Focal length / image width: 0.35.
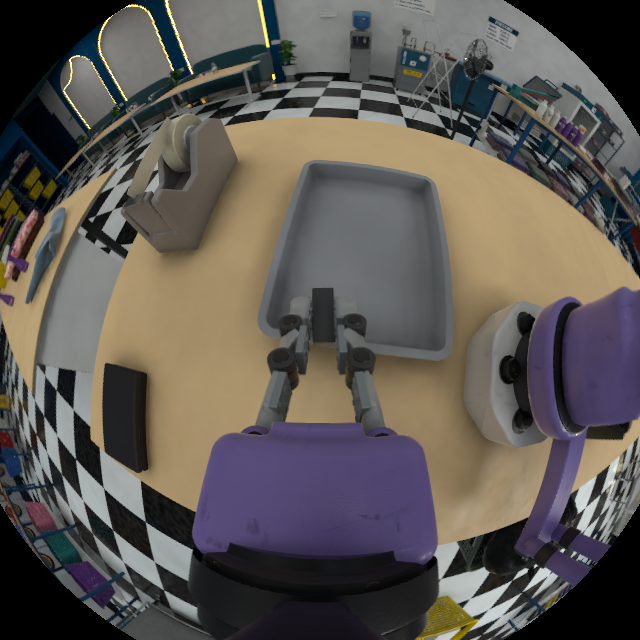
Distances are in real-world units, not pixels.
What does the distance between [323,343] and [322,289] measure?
0.114ft

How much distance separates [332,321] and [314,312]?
0.041ft

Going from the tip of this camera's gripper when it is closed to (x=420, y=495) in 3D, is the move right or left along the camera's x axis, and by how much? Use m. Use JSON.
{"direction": "right", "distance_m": 0.023}

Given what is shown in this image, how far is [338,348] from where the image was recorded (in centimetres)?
10.5

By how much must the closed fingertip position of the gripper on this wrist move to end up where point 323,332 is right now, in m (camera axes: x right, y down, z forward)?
(0.000, 0.007, 0.005)

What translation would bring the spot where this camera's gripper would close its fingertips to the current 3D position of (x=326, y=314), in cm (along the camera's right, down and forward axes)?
(0.2, -0.4, 0.8)

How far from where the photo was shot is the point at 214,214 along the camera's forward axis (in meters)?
0.25

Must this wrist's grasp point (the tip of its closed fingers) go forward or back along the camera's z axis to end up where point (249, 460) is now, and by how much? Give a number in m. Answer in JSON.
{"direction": "back", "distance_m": 0.083}

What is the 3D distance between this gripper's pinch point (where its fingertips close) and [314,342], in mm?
15

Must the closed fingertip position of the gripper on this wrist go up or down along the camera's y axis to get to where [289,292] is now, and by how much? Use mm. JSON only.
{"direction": "up", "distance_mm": 27}

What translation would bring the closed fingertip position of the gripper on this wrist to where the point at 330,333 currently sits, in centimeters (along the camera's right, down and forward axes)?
(0.5, 0.8, 0.5)

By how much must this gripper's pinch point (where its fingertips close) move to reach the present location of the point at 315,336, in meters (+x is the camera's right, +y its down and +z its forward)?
(-0.005, 0.009, 0.005)

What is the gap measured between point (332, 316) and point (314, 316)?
0.037ft

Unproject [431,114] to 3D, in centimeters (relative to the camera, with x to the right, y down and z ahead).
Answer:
(137.9, -254.1, 165.2)

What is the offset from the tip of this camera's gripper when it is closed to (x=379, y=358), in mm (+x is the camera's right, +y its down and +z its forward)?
(52, 34, 66)

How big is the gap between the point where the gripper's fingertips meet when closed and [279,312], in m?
0.08

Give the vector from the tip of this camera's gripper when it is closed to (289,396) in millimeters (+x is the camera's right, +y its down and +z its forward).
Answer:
(-15, 33, -38)

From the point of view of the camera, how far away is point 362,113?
5.250ft

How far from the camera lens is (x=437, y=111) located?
1.70 metres

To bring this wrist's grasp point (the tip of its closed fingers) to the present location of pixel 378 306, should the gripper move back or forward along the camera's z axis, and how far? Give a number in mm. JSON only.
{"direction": "forward", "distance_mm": 74}
